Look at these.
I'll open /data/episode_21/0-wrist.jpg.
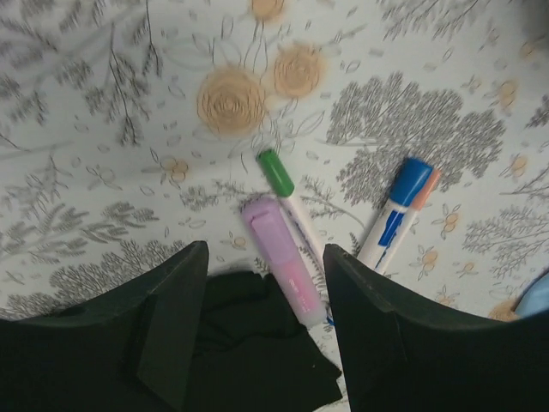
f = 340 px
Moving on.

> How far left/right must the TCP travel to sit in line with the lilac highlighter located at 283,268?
right 12mm
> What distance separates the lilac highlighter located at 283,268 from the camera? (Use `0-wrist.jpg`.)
234mm
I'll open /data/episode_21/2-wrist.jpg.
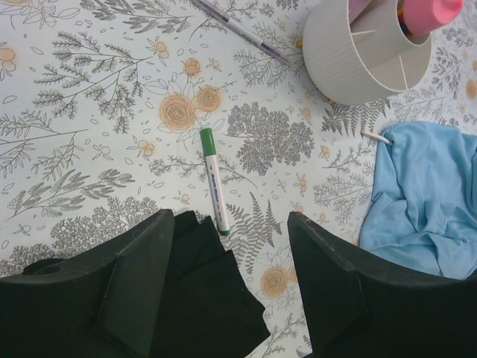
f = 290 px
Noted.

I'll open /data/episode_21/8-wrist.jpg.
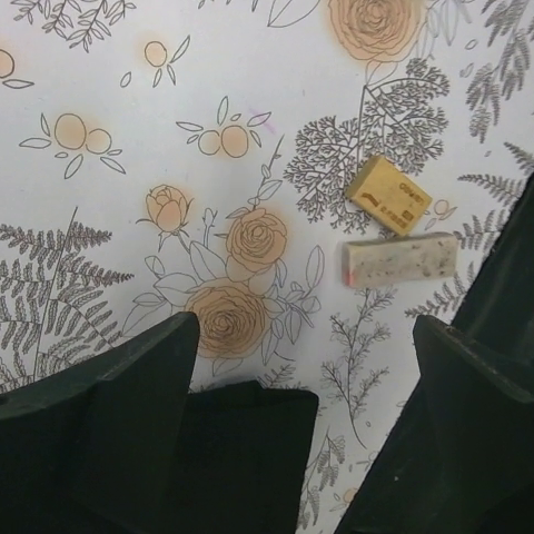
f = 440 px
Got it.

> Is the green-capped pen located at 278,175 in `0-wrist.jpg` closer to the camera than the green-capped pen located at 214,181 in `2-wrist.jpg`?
yes
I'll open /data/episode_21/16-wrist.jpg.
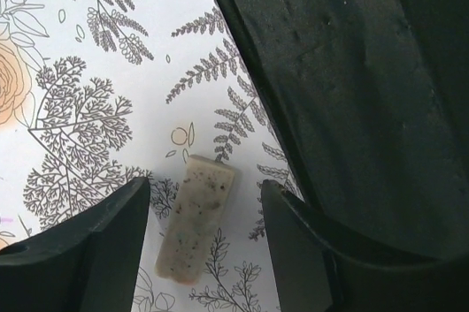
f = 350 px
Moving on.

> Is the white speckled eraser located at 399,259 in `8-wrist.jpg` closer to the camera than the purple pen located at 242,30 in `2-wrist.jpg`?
yes
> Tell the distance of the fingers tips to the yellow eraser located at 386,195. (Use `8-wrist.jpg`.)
72mm
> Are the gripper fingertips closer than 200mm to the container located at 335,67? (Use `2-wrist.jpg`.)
no
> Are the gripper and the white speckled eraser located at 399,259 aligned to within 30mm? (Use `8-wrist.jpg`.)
no
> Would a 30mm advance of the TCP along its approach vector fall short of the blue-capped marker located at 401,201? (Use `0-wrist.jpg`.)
yes
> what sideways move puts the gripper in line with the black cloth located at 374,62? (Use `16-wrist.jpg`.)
right 71mm
